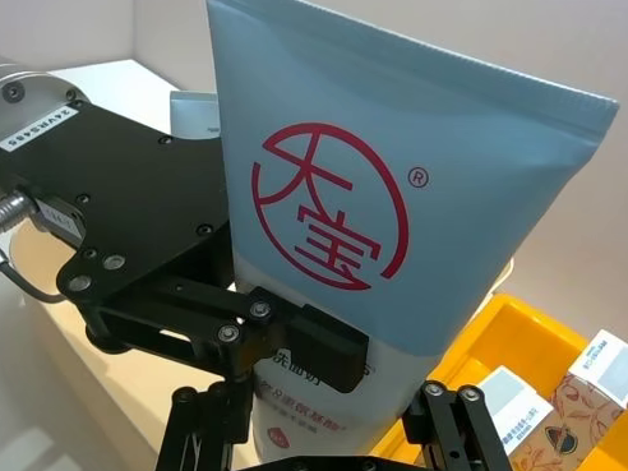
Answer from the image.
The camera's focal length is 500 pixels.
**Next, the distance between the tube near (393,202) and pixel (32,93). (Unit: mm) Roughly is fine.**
Roughly 144 millimeters.

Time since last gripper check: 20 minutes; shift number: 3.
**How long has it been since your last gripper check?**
It has been 20 minutes since my last gripper check.

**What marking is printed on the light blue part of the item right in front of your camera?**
A red circular logo with Chinese characters

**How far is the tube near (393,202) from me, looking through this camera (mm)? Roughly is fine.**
Somewhere near 98 millimeters.

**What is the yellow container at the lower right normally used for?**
It is normally used for holding and carrying items.

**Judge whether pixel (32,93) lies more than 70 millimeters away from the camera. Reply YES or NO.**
YES

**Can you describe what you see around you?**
A large blue and white squeeze tube is right in front of my camera, between the black parts of my gripper. Behind it are pale surfaces and a plain light wall. At the lower right, patterned cartons with white labels sit by a yellow bin.

